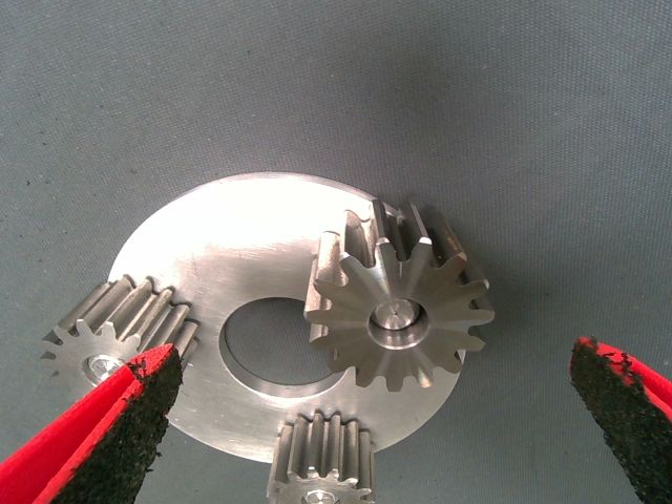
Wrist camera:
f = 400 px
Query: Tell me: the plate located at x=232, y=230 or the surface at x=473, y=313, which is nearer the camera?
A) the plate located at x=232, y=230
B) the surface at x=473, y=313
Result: B
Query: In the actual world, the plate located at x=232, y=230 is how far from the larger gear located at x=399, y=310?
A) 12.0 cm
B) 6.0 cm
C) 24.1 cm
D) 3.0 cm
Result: B
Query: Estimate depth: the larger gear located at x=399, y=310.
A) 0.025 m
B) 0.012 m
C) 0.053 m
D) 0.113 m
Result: D
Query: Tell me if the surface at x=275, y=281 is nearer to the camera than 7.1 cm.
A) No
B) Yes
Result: A
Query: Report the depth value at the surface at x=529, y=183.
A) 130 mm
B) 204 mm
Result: A
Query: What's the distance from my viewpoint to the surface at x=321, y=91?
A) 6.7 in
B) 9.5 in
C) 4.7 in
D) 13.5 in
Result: C
